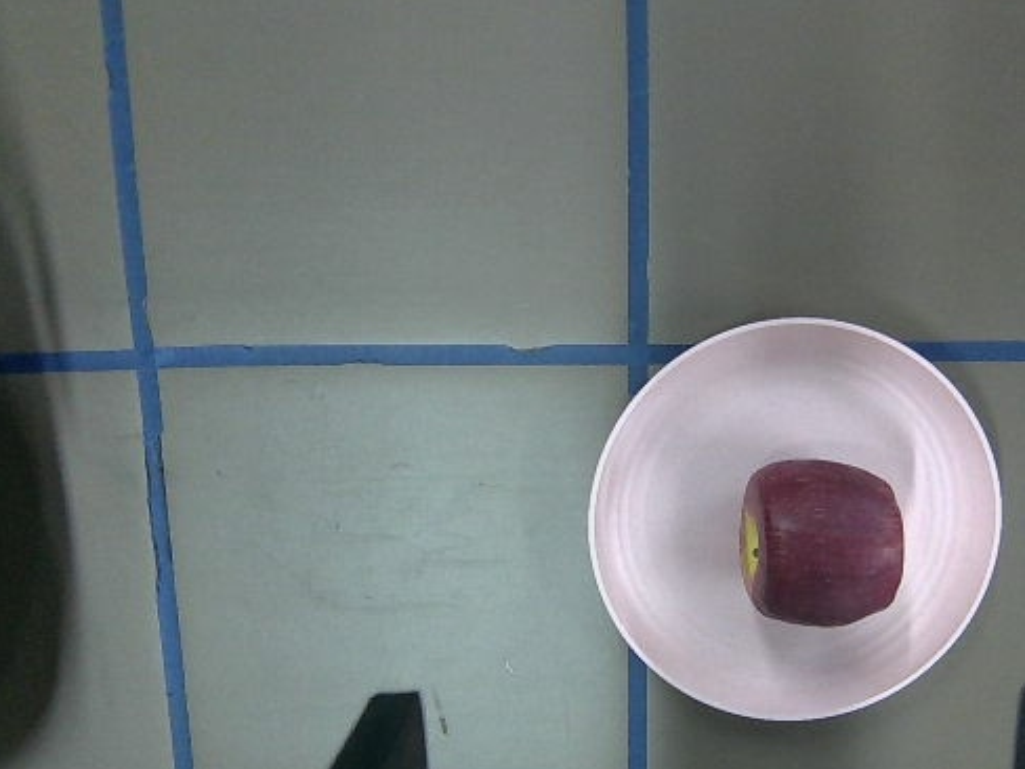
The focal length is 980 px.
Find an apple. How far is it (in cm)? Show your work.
Location: (820, 534)
Edges: (821, 461), (821, 625)
Span in pixels = 625 - 461 = 164 px
True span ≈ 7.2 cm
Distance = focal length × true span / span in pixels = 980 × 7.2 / 164 = 43.0 cm
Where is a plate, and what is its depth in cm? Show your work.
Location: (795, 387)
Edges: (589, 518), (1000, 518)
Span in pixels = 1000 - 589 = 411 px
True span ≈ 19.7 cm
Distance = focal length × true span / span in pixels = 980 × 19.7 / 411 = 47.0 cm
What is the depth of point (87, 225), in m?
0.464
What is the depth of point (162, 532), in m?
0.494
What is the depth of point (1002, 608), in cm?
50.7
